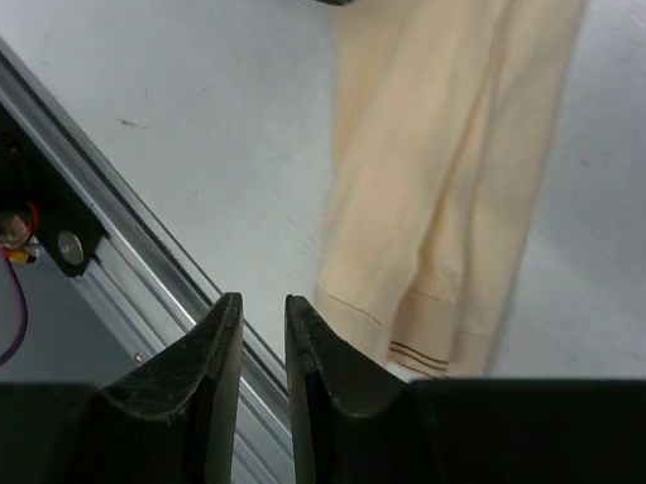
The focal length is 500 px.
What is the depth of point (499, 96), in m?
0.209
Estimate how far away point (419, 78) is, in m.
0.225
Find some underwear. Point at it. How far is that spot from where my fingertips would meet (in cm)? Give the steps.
Where the fingertips would meet: pixel (254, 291), depth ~ 14.9 cm
Underwear: pixel (444, 142), depth ~ 22.4 cm
Forward = object depth - fingertip depth = 22.4 - 14.9 = 7.5 cm
Right of the fingertips ~ 8.4 cm
Down from the fingertips ~ -5.8 cm
Straight-line distance = sqrt(forward**2 + right**2 + down**2) = sqrt(7.5**2 + 8.4**2 + (-5.8)**2) = 12.7 cm
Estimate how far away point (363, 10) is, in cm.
22.9
